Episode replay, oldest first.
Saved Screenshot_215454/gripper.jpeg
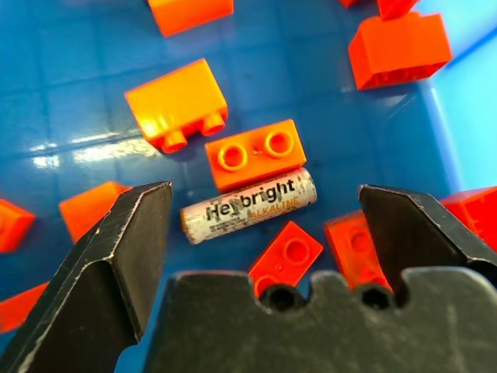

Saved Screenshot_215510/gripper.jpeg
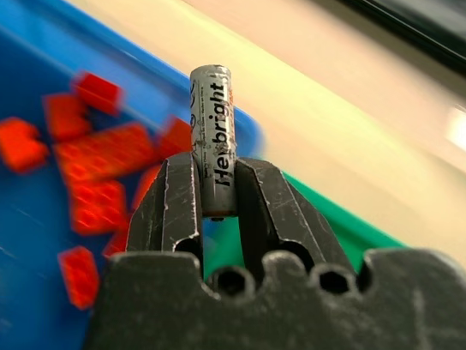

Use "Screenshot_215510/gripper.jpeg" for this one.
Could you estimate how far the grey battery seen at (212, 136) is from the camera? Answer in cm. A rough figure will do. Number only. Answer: 11
